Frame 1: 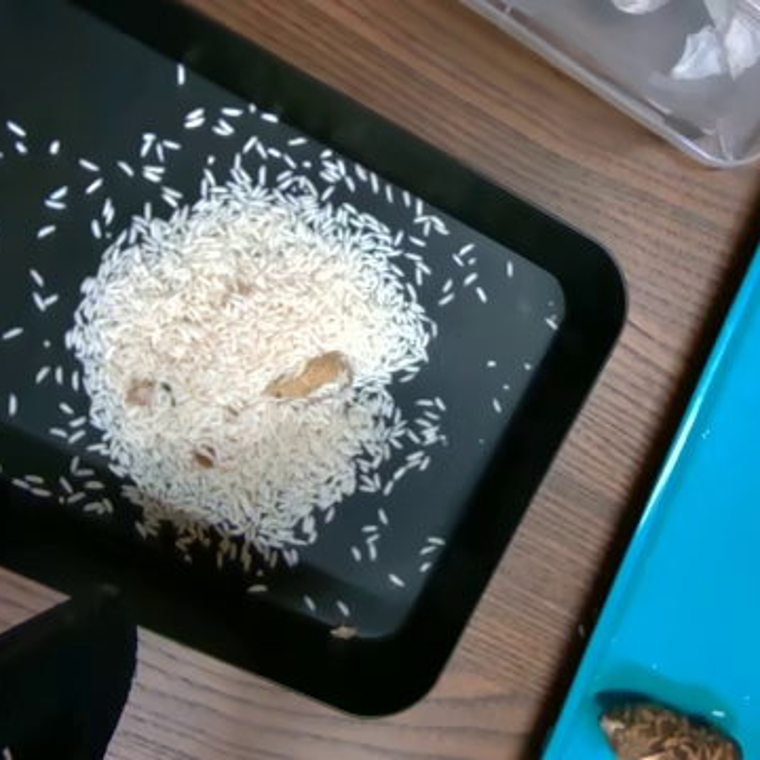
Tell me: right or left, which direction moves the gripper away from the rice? right
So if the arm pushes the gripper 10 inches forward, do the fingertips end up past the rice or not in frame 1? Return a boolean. True
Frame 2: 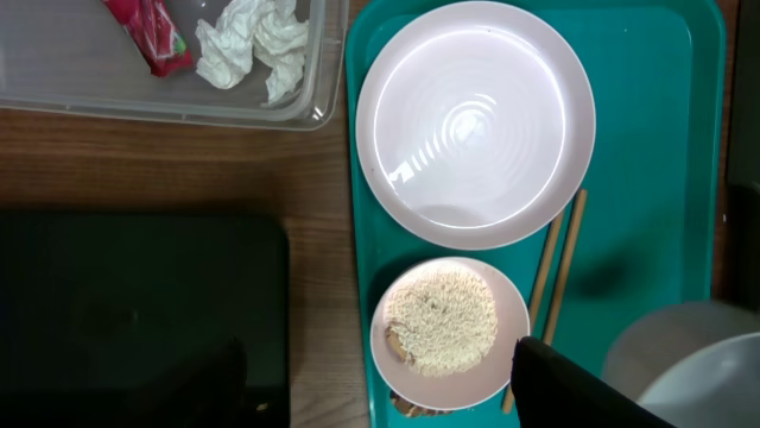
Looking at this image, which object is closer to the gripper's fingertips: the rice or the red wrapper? rice
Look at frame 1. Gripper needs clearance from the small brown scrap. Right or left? right
